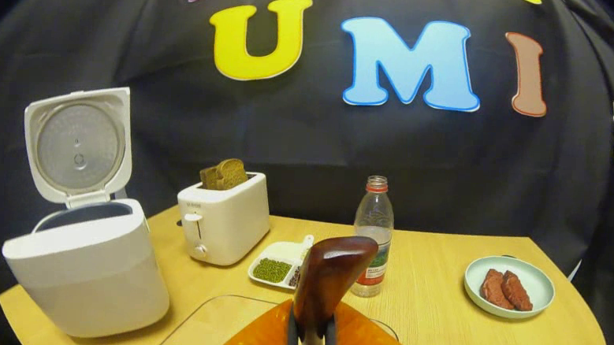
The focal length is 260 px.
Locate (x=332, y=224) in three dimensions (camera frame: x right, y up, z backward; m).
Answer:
(0.070, -0.162, -0.686)

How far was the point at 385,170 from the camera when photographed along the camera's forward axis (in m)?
0.644

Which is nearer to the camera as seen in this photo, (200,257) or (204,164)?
(200,257)

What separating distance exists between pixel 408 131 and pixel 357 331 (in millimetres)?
602

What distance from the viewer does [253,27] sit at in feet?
2.102

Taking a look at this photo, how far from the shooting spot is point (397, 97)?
0.596 meters

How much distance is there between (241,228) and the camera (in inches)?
19.16

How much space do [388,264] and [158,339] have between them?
45.4cm

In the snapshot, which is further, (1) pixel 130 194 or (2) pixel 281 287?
(1) pixel 130 194

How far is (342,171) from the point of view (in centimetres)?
67.5

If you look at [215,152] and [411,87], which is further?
[215,152]

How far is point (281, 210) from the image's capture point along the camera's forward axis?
744 millimetres

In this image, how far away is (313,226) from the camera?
666 mm

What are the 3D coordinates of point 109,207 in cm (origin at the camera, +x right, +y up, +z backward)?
(-36.9, -6.4, -35.9)

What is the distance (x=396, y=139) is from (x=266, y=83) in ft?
1.298

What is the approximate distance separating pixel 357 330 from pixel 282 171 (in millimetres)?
637

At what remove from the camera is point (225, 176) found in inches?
19.31

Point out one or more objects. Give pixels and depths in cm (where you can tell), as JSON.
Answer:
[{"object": "white rice cooker", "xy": [86, 272]}, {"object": "wooden table", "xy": [433, 299], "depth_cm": 33.9}]
